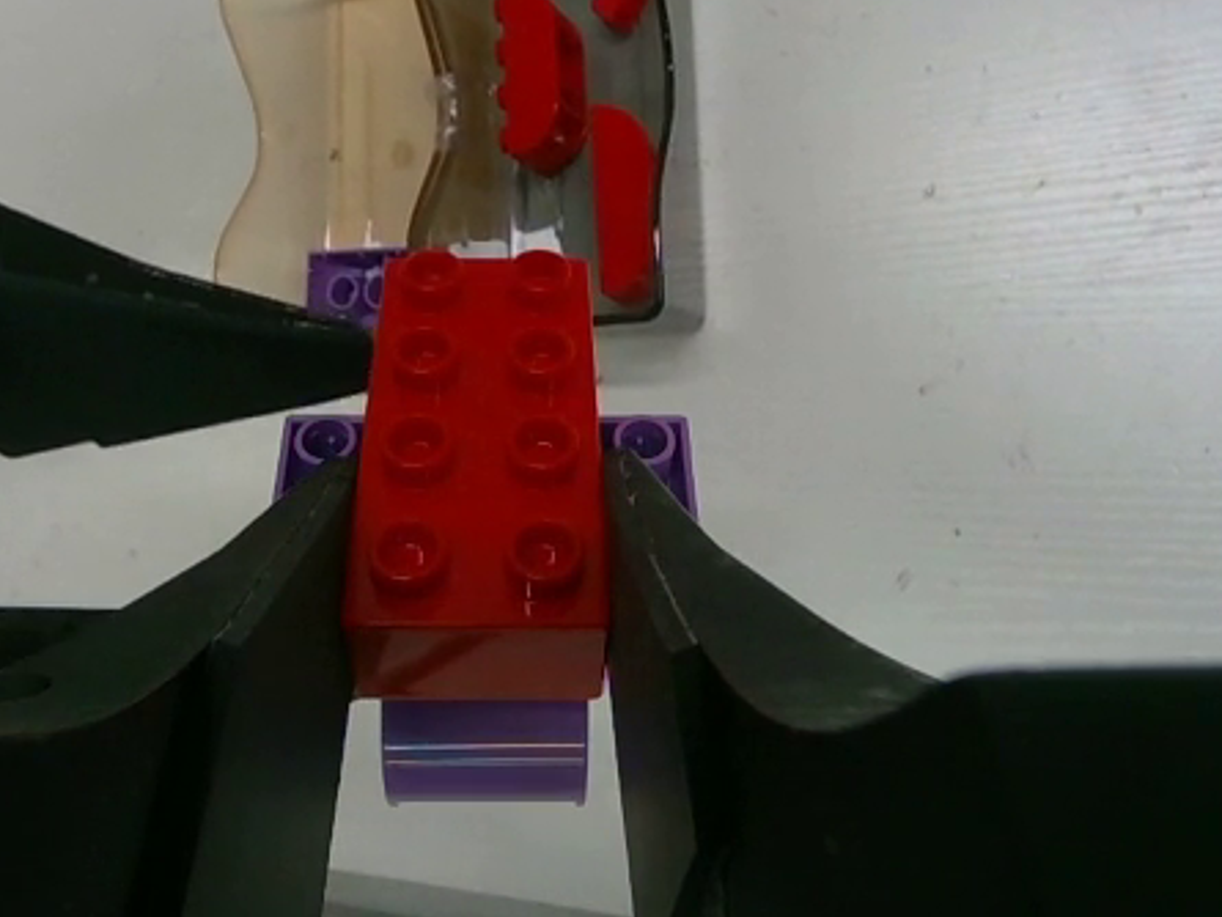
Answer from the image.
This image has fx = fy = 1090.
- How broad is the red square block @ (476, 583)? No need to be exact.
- 3 cm
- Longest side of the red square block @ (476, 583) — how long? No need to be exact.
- It's about 6 cm long.
